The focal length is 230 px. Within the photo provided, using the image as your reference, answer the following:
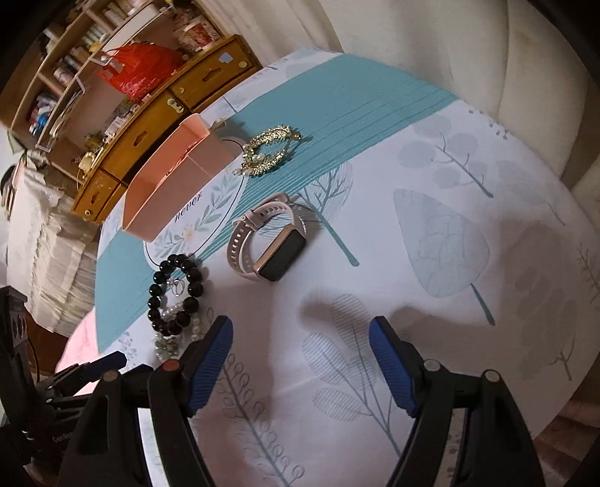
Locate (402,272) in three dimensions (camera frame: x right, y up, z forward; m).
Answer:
(0.066, -0.009, 0.139)

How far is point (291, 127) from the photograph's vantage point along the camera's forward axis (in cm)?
23.1

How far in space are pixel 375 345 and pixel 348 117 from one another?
0.710 ft

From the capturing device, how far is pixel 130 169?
2.688ft

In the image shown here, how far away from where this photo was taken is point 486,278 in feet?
0.37

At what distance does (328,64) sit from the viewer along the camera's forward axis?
269 mm

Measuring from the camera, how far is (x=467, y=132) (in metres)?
0.15

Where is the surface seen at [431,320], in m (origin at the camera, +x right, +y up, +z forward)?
(0.080, -0.038, 0.122)

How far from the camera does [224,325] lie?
106mm

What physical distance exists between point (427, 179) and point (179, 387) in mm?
197

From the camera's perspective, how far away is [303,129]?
224 millimetres

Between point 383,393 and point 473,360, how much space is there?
0.201 feet

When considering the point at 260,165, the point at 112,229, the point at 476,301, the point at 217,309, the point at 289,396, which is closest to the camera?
the point at 476,301

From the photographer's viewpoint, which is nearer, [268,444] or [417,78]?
[268,444]

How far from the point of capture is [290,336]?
154 millimetres

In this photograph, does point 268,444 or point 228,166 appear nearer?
point 268,444

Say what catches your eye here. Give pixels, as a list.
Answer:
- watch (268,239)
- cream sofa (450,56)

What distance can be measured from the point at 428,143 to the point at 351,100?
0.366 ft
